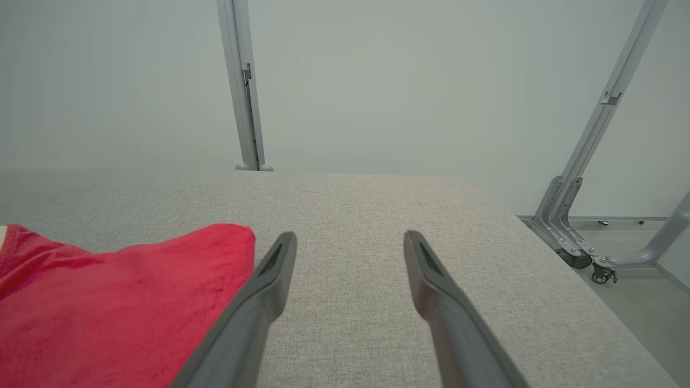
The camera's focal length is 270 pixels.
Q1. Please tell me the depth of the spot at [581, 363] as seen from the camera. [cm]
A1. 20.5 cm

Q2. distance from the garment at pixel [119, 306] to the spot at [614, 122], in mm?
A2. 1190 mm

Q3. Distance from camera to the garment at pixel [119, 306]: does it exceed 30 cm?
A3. no

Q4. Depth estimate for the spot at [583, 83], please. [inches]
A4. 27.8 in

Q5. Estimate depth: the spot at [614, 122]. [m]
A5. 0.768 m

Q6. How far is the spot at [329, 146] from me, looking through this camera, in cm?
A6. 78.1 cm

